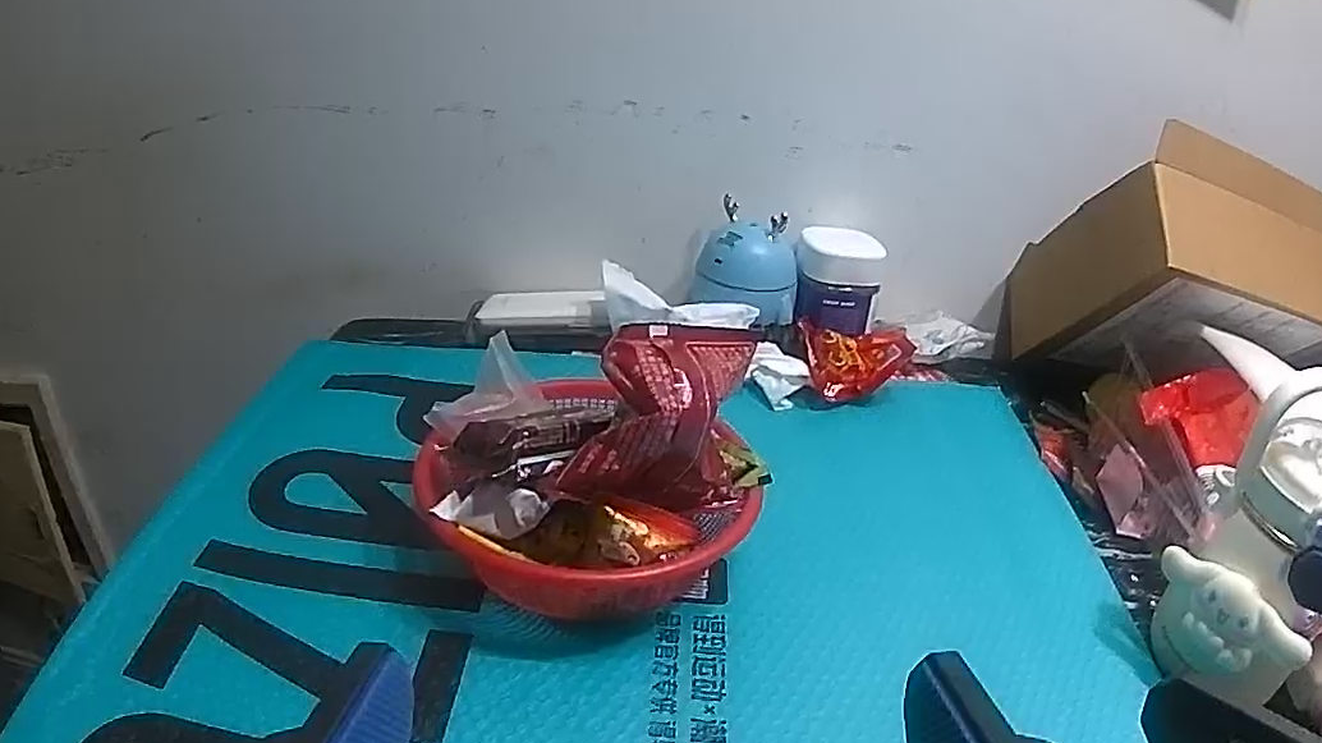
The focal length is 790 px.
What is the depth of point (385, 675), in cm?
10.5
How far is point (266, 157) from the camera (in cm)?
62.5
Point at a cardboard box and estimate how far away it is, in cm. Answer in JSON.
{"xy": [1198, 238], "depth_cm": 44.3}
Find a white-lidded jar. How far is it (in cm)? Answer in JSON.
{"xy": [835, 261], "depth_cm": 61.1}
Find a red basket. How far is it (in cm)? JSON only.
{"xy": [551, 590], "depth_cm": 34.4}
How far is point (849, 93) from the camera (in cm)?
59.5
